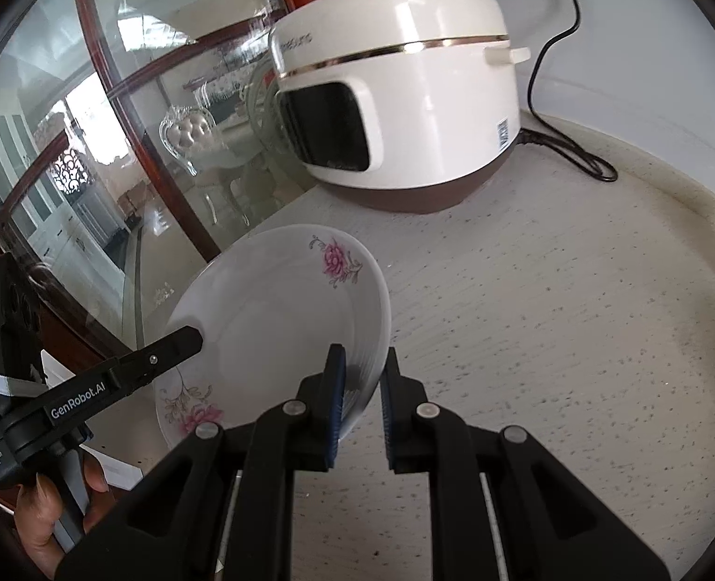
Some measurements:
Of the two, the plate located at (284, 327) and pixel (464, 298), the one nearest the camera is the plate located at (284, 327).
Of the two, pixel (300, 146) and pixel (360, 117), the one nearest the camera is pixel (360, 117).
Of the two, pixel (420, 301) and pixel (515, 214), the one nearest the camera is pixel (420, 301).
